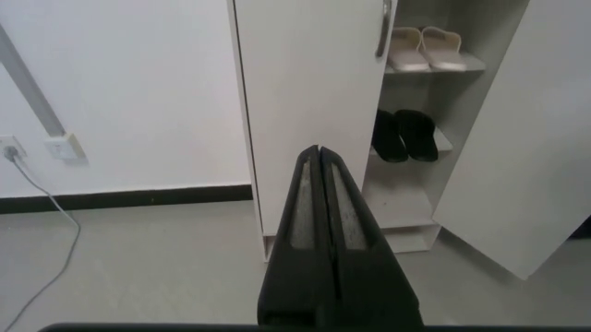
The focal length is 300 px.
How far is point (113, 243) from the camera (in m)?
1.10
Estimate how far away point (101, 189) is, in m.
1.16
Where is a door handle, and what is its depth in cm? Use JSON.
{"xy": [386, 14], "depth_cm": 52.4}
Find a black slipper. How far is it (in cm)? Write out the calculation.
Location: (416, 123)
Endpoints: (402, 137), (432, 133)
Size in pixels = √((432 - 402)² + (137 - 133)²) = 30 px
Physical size ≈ 8.9 cm
Depth = focal length · physical size / size in pixels = 300 · 8.9 / 30 = 89.0 cm
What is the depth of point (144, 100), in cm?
94.2
